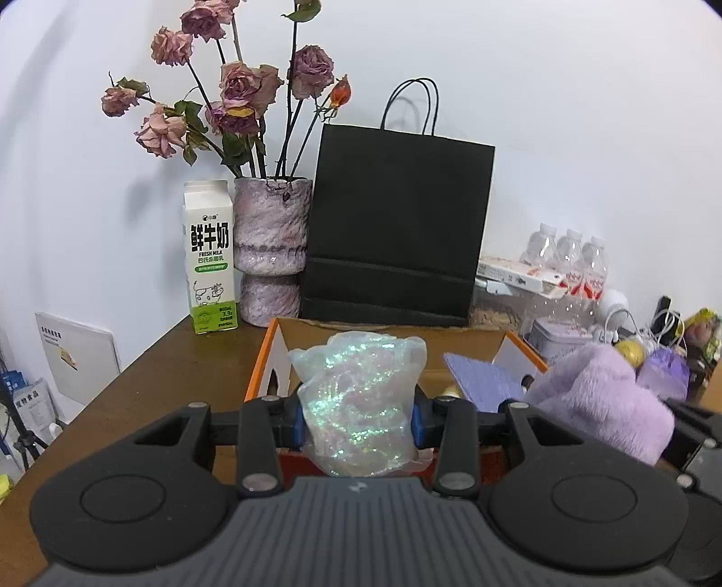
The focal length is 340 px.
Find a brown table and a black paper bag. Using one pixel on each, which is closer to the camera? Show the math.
Brown table: pixel (149, 375), depth ~ 37.5 cm
Black paper bag: pixel (397, 226), depth ~ 47.4 cm
Comparison: 37.5 < 47.4
Closer: brown table
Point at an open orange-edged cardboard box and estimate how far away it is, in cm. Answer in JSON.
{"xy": [264, 357], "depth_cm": 33.1}
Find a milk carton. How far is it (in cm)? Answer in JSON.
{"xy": [210, 258], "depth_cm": 46.4}
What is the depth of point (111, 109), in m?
0.351
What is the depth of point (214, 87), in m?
0.504
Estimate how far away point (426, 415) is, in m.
0.102
